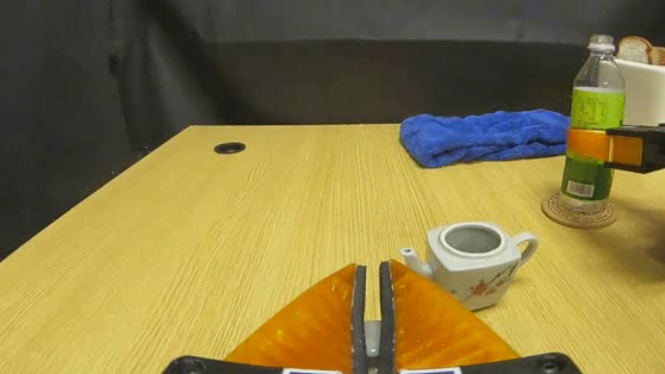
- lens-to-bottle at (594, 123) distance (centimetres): 29.0
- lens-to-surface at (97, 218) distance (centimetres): 36.2
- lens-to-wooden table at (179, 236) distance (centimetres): 34.7
